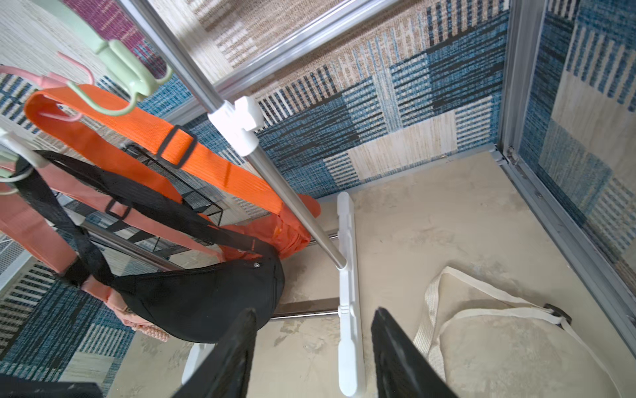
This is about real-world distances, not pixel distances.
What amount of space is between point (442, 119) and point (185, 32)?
0.55 m

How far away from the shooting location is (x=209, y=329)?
443 mm

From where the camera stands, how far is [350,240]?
513mm

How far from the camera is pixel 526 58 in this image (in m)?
0.39

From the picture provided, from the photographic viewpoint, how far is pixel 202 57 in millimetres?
437

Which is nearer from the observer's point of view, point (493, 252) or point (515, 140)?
point (493, 252)

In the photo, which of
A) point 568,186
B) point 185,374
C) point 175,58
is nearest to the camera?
point 175,58

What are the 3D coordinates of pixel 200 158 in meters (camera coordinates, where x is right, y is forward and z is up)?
(-0.145, 0.283, 0.046)

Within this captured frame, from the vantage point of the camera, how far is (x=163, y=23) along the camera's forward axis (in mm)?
176

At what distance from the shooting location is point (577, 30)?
0.974ft

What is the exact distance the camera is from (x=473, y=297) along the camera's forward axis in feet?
1.24

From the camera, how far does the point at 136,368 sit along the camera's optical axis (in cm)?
64.3

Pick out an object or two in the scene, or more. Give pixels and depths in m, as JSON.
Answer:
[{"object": "orange bag", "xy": [286, 235], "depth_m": 0.375}, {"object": "black bag", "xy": [203, 303], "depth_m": 0.437}]

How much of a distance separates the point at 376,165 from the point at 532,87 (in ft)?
1.07

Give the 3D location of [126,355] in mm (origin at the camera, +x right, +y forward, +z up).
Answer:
(-588, 696, -460)

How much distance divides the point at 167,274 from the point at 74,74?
0.44 meters

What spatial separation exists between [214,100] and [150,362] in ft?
2.51

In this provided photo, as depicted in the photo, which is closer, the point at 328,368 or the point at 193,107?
the point at 328,368
